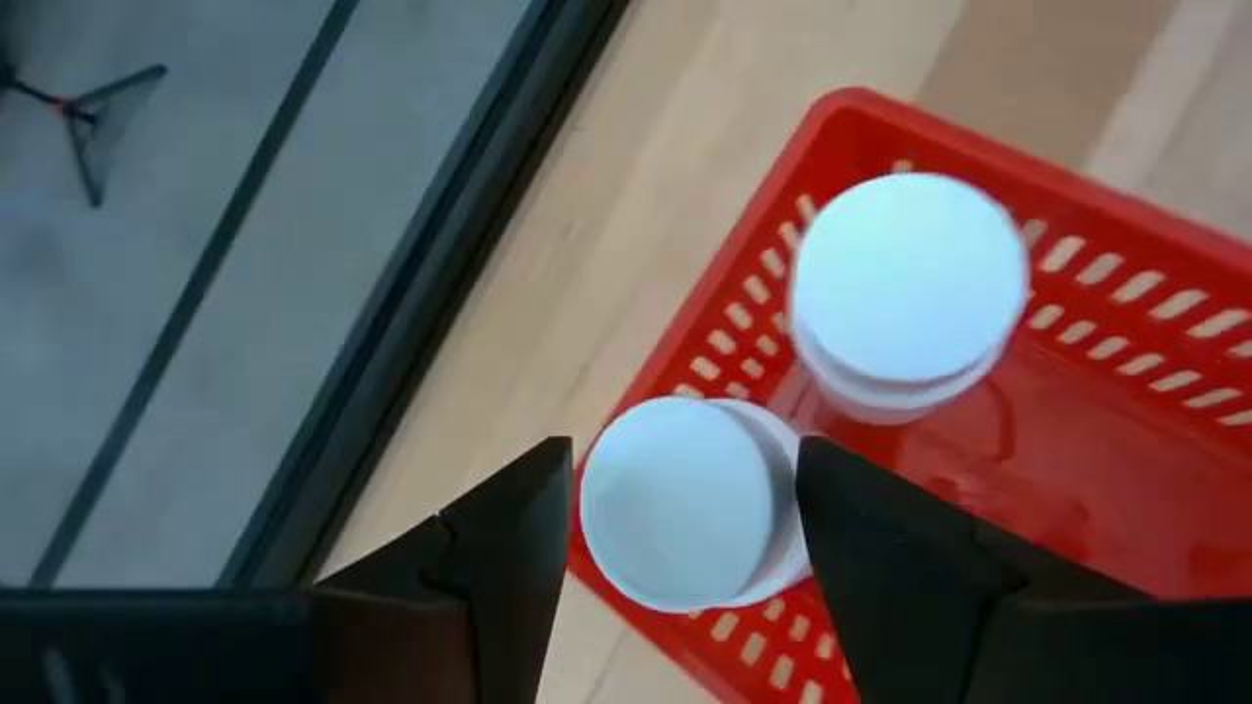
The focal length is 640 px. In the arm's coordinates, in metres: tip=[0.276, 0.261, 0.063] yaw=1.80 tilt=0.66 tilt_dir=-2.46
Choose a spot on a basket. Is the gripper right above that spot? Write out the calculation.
Basket: at (1088, 448)
Spot straight below the gripper: (690, 469)
Error right in the image ≈ 0.079 m
Error up in the image ≈ 0.006 m
Image right, in the arm's axes = (cos(yaw), sin(yaw)) = (cos(1.80), sin(1.80)) = (-0.227, 0.974)
Image up, in the arm's axes = (-sin(yaw), cos(yaw)) = (-0.974, -0.227)
Move = error right × image right + error up × image up = 0.079 × (-0.227, 0.974) + 0.006 × (-0.974, -0.227) = (-0.024, 0.076) m
New position = tip + move = (0.276, 0.261) + (-0.024, 0.076) = (0.252, 0.337) m
Distance to move = √((-0.024)² + 0.076²) = 0.080 m
Lined up (within 0.02 m)? 0.080 ≥ 0.02, so no
